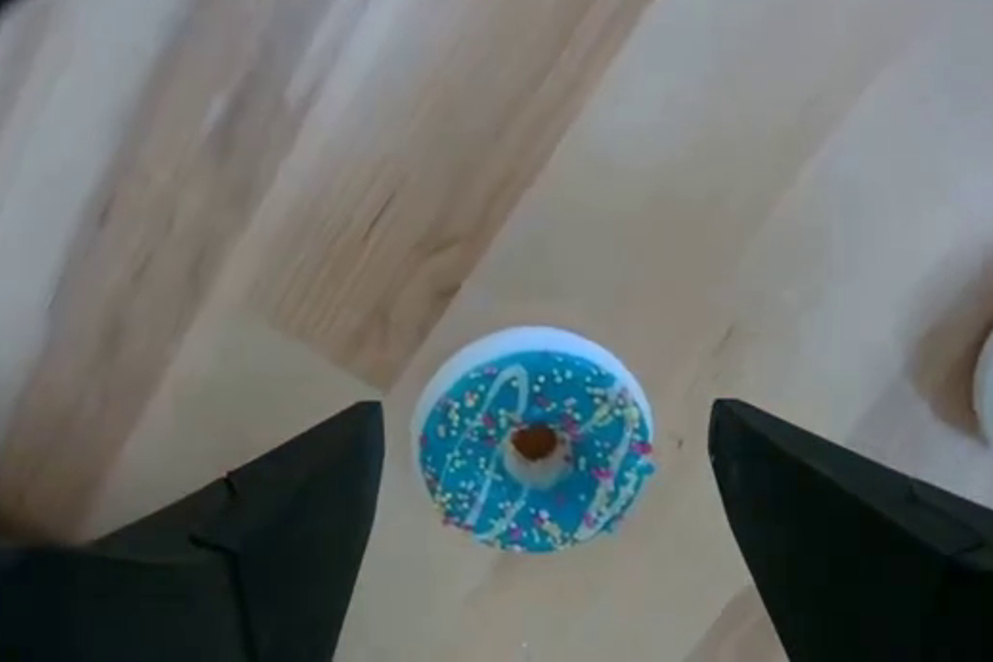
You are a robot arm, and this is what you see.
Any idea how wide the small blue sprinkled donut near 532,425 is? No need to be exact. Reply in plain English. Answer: It measures about 5 centimetres.
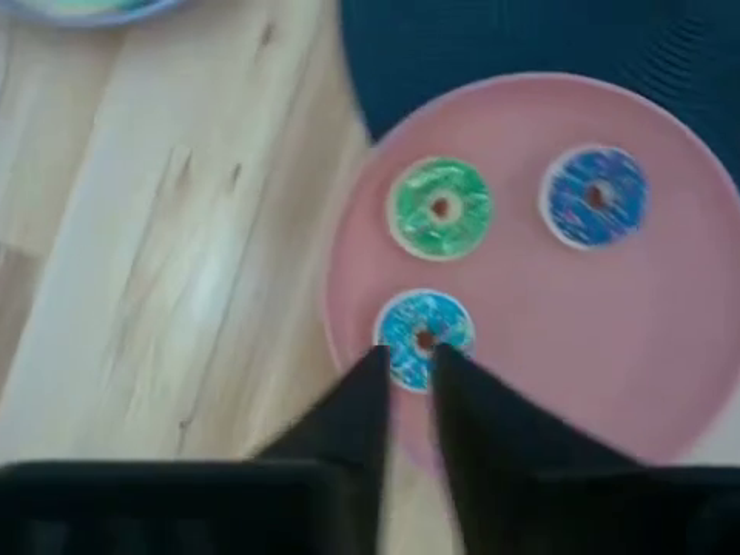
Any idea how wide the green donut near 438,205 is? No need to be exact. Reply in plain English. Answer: It measures about 5 centimetres.
